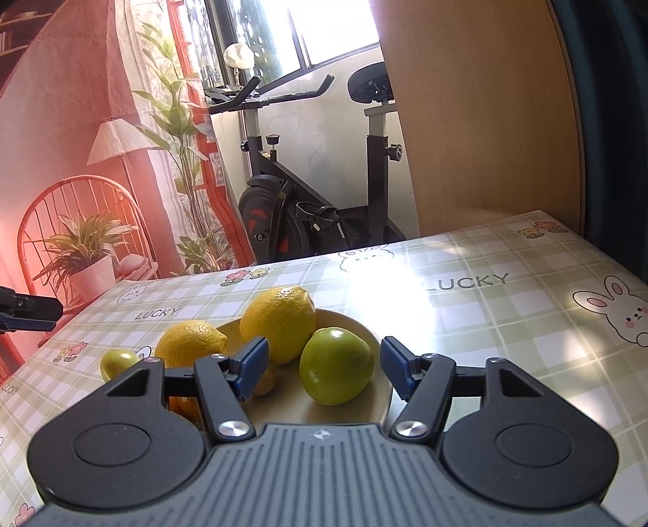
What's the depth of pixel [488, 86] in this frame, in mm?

339 mm

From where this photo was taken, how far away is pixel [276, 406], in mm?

189 mm

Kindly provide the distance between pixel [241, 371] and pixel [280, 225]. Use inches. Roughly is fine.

46 in

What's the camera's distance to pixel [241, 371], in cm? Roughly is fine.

9 cm

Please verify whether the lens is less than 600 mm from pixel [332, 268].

yes

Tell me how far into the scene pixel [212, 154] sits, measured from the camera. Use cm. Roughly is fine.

110 cm

